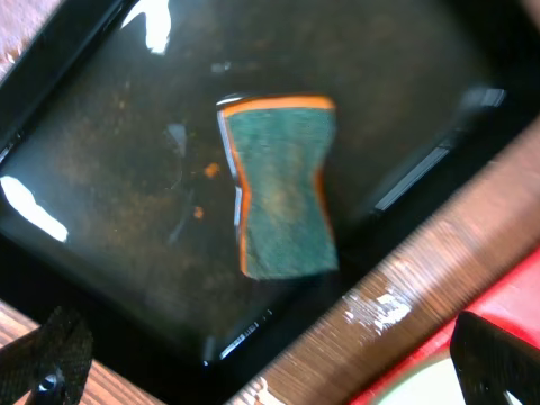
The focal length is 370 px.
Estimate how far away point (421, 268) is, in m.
0.24
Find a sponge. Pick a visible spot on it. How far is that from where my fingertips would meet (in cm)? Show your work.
Where the fingertips would meet: at (266, 332), depth ≈ 9.5 cm
Sponge: at (276, 128), depth ≈ 17.3 cm
Forward = object depth − fingertip depth = 17.3 − 9.5 = 7.8 cm
Right of the fingertips ≈ 0.4 cm
Down from the fingertips ≈ -6.9 cm
Total distance = √(forward² + right² + down²) = √(7.8² + 0.4² + (-6.9)²) = 10.4 cm
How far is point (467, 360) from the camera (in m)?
0.09
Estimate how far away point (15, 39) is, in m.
0.18
